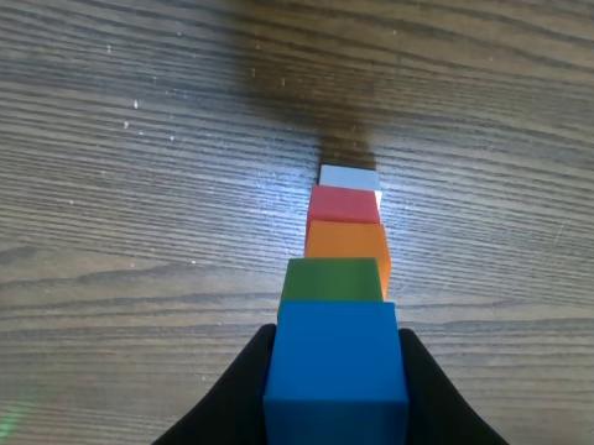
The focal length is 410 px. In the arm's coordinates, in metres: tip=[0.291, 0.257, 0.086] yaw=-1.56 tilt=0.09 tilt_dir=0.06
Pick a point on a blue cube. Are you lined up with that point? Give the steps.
Blue cube: pixel (334, 370)
Where the gripper would land: (337, 204)
Error right in the image ≈ 0.000 m
Error up in the image ≈ 0.013 m, ignoring height (the point only appears below the landing spot because of the viewpoint)
Image right, in the arm's axes = (cos(yaw), sin(yaw)) = (cos(-1.56), sin(-1.56)) = (0.011, -1.000)
Image up, in the arm's axes = (-sin(yaw), cos(yaw)) = (1.000, 0.011)
Move = error right × image right + error up × image up = 0.000 × (0.011, -1.000) + 0.013 × (1.000, 0.011) = (0.013, 0.000) m
Goal = tip + move = (0.291, 0.257) + (0.013, 0.000) = (0.304, 0.257) m
Length of the move = √(0.013² + 0.000²) = 0.013 m
Lined up (within 0.02 m)? 0.013 < 0.02, so yes
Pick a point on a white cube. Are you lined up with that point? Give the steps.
White cube: pixel (349, 177)
Where the gripper would land: (337, 204)
Error right in the image ≈ 0.004 m
Error up in the image ≈ 0.017 m
Image right, in the arm's axes = (cos(yaw), sin(yaw)) = (cos(-1.56), sin(-1.56)) = (0.011, -1.000)
Image up, in the arm's axes = (-sin(yaw), cos(yaw)) = (1.000, 0.011)
Move = error right × image right + error up × image up = 0.004 × (0.011, -1.000) + 0.017 × (1.000, 0.011) = (0.017, -0.004) m
Goal = tip + move = (0.291, 0.257) + (0.017, -0.004) = (0.308, 0.253) m
Length of the move = √(0.017² + (-0.004)²) = 0.017 m
Lined up (within 0.02 m)? 0.017 < 0.02, so yes
